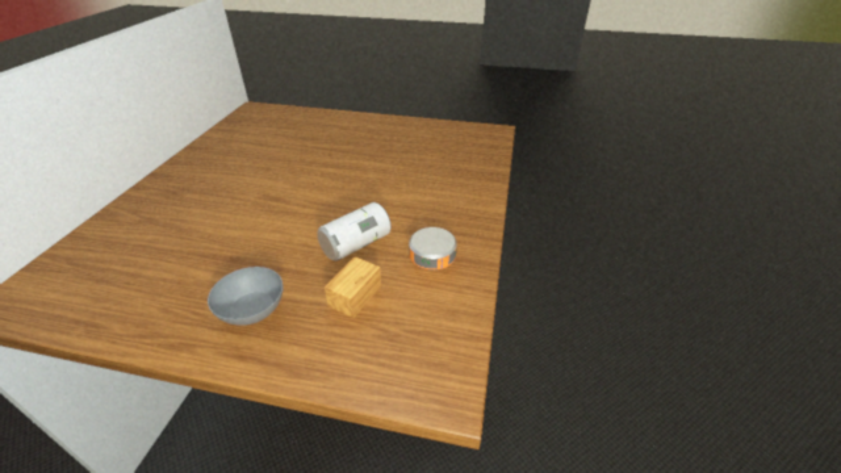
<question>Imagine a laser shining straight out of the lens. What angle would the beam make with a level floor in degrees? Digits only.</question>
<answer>39</answer>
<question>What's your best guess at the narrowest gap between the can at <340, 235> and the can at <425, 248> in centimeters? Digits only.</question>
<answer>5</answer>
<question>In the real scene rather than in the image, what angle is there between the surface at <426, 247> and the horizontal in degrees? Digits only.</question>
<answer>2</answer>
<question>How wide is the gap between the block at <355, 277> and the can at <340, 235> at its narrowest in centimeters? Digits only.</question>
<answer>4</answer>
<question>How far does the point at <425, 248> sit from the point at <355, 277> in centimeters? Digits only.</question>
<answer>14</answer>
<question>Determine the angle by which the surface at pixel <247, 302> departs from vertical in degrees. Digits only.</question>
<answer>89</answer>
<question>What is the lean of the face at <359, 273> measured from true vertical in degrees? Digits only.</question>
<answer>89</answer>
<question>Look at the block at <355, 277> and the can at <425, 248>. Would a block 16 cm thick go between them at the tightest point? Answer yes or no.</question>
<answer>No</answer>
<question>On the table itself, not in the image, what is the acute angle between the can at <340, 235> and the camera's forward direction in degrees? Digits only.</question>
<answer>49</answer>
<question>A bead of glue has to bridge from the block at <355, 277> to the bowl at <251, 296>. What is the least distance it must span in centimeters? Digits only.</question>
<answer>6</answer>
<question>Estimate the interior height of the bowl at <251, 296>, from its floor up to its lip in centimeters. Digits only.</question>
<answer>4</answer>
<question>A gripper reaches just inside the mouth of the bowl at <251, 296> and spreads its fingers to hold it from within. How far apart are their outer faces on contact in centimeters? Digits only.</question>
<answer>11</answer>
